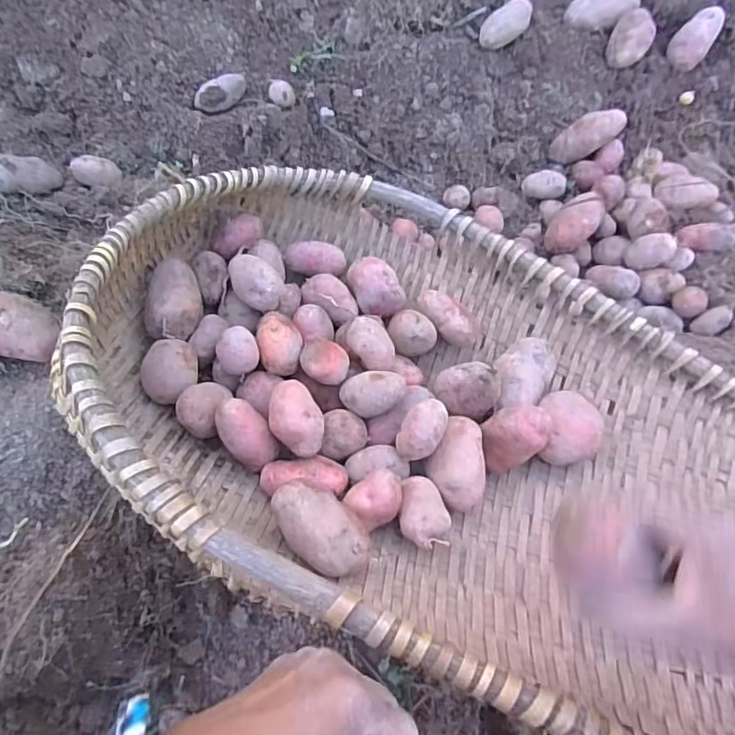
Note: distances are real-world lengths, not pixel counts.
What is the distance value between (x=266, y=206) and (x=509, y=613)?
18.52 inches

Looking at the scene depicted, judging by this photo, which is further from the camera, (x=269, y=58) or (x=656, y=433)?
(x=269, y=58)

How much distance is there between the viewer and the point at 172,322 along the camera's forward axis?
515mm

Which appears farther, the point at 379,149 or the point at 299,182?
the point at 379,149

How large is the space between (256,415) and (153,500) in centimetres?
17.5

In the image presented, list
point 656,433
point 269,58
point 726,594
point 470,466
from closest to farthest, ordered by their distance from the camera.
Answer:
point 726,594 → point 470,466 → point 656,433 → point 269,58

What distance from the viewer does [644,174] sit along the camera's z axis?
34.29 inches

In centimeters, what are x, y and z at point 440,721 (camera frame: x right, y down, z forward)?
(5.7, 30.3, 48.6)

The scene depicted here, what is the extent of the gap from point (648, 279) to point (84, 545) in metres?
0.74

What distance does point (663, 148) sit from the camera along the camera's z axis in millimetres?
927

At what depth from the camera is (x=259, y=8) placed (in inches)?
33.64

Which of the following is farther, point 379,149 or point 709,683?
point 379,149

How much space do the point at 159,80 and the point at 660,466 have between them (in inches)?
32.01

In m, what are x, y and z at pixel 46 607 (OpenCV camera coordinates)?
(-0.274, 0.203, 0.425)

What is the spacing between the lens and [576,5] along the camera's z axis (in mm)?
963

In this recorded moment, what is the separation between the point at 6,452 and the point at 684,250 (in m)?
0.86

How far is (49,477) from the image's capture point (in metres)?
0.51

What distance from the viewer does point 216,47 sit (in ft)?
2.70

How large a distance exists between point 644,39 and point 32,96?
96.1 centimetres

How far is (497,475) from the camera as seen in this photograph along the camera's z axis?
544 millimetres

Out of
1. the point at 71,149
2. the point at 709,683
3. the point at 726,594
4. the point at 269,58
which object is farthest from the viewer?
the point at 269,58

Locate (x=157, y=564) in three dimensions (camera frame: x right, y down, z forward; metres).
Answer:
(-0.204, 0.188, 0.495)

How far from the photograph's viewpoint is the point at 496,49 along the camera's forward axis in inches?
35.29
